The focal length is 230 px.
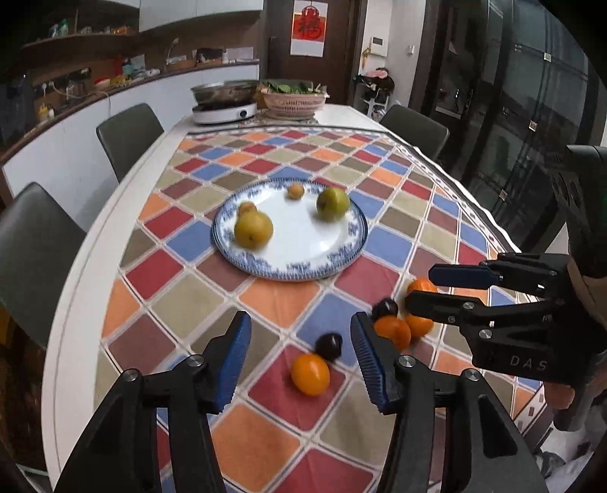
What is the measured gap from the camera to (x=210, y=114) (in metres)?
0.65

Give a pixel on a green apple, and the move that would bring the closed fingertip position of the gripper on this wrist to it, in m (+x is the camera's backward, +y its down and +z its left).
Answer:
(333, 204), offset (-0.189, -0.110, -0.045)

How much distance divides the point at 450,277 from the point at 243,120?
0.84 m

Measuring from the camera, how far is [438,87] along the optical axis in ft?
4.32

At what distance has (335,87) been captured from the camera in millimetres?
1979

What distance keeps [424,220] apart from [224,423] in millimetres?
425

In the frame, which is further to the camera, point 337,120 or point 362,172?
point 337,120

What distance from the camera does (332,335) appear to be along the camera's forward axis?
0.21 m

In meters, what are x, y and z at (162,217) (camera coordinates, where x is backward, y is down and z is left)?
(-0.337, -0.067, 0.230)

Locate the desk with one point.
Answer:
[76,273]

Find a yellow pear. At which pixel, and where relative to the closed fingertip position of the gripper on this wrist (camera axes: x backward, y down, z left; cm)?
(253,230), offset (-13.9, -6.8, 5.5)

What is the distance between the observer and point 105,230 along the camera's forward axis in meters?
0.31

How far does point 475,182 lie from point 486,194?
0.13 metres

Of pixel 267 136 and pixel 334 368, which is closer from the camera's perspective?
pixel 334 368

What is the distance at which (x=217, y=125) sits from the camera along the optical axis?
27.37 inches

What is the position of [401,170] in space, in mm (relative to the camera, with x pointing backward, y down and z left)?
(-521, -221, -253)

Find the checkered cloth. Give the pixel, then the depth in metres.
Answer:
[266, 303], 0.249 metres

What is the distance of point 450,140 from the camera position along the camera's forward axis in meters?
1.36

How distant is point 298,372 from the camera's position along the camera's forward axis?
6.97 inches

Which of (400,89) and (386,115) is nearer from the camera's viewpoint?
(386,115)

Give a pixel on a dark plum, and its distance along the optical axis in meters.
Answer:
[329, 346], 0.200 meters
